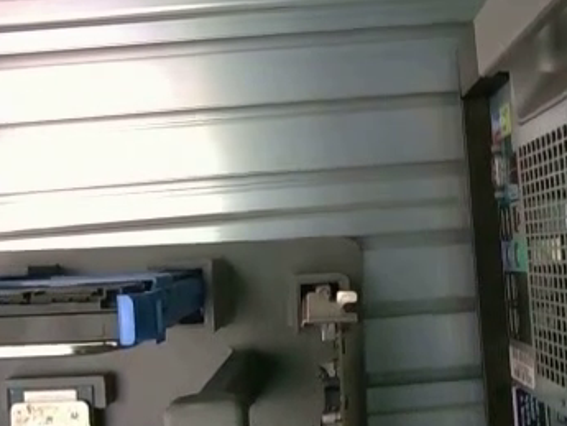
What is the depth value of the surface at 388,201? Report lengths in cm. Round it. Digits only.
37
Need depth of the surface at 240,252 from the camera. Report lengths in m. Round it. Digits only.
0.37
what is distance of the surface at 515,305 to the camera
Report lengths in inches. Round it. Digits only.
13
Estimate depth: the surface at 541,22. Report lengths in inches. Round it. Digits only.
10
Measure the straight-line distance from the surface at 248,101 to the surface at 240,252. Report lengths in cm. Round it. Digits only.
9
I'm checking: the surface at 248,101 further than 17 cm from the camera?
Yes.
